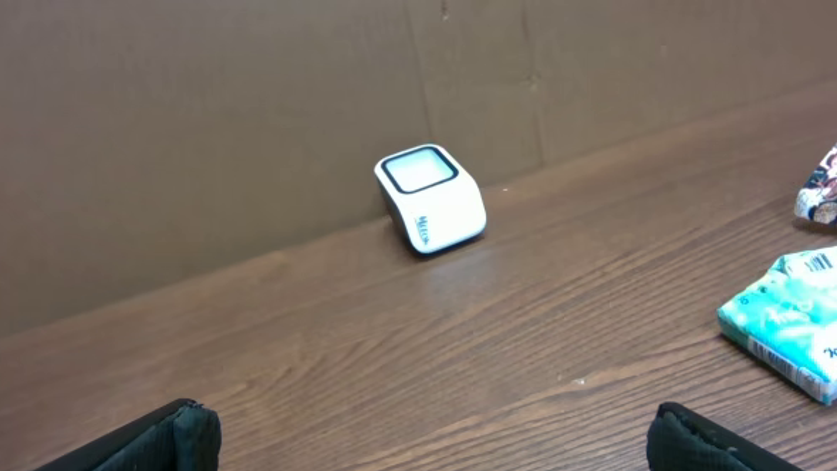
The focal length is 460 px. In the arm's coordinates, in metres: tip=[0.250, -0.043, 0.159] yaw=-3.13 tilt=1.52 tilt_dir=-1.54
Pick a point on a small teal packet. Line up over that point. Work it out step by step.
Small teal packet: at (802, 319)
Going straight down, the gripper lands: below the image
Offset right in the image ≈ 0.201 m
Offset up in the image ≈ 0.158 m
Image right, in the arm's axes = (cos(yaw), sin(yaw)) = (cos(-3.13), sin(-3.13)) = (-1.000, -0.012)
Image up, in the arm's axes = (-sin(yaw), cos(yaw)) = (0.012, -1.000)
Move = offset right × image right + offset up × image up = 0.201 × (-1.000, -0.012) + 0.158 × (0.012, -1.000) = (-0.199, -0.160) m
Goal = tip + move = (0.250, -0.043) + (-0.199, -0.160) = (0.051, -0.203) m
Distance to move = √((-0.199)² + (-0.160)²) = 0.255 m
Lined up before the move (within 0.02 m)? 0.255 ≥ 0.02, so no
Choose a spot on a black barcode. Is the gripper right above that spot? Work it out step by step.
Black barcode: at (763, 353)
Going straight down, the gripper lands: below the image
Offset right in the image ≈ 0.178 m
Offset up in the image ≈ 0.151 m
Image right, in the arm's axes = (cos(yaw), sin(yaw)) = (cos(-3.13), sin(-3.13)) = (-1.000, -0.012)
Image up, in the arm's axes = (-sin(yaw), cos(yaw)) = (0.012, -1.000)
Move = offset right × image right + offset up × image up = 0.178 × (-1.000, -0.012) + 0.151 × (0.012, -1.000) = (-0.176, -0.153) m
Goal = tip + move = (0.250, -0.043) + (-0.176, -0.153) = (0.074, -0.196) m
Distance to move = √((-0.176)² + (-0.153)²) = 0.233 m
Lined up (within 0.02 m)? 0.233 ≥ 0.02, so no
